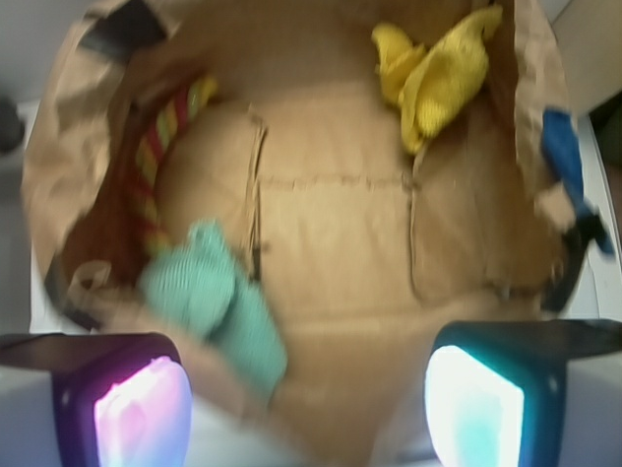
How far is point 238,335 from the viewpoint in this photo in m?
0.169

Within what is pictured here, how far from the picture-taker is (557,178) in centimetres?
13.1

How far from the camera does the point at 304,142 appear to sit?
23.8 centimetres

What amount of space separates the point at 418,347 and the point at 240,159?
176 mm

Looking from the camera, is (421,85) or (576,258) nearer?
(576,258)

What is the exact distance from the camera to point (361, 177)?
0.768 feet

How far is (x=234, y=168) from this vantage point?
230mm

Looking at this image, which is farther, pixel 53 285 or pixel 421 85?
pixel 421 85

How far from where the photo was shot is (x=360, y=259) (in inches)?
8.74

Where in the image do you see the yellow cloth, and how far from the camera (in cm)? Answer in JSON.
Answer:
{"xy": [436, 78], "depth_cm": 18.2}

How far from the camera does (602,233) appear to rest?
4.40 inches

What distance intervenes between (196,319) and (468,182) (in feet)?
0.669

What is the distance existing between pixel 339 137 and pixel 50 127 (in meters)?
0.175

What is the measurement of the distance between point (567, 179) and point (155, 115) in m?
0.239

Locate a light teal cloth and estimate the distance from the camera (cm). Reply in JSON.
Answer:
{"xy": [217, 298], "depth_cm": 15.9}

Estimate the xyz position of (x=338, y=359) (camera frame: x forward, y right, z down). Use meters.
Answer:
(0.207, 0.018, 0.081)

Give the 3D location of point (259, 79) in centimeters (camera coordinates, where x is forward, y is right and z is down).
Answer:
(23.7, -3.8, -11.4)

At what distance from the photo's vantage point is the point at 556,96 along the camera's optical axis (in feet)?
0.459
